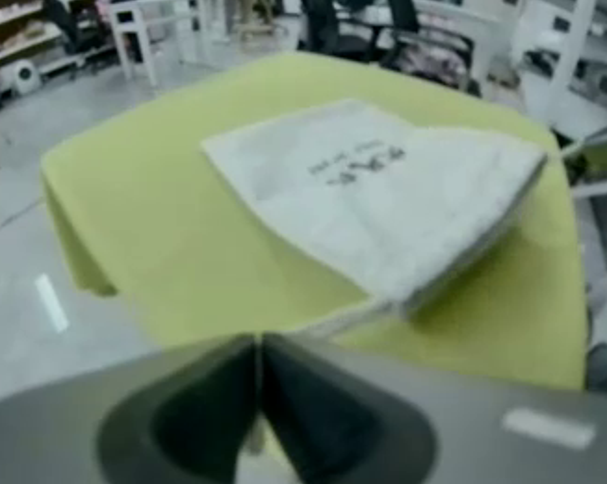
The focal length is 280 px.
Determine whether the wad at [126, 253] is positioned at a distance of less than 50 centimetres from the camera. not in this picture
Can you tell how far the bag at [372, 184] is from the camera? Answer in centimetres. 26.4 centimetres
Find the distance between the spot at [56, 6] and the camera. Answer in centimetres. 160.5 centimetres
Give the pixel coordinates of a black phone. not found
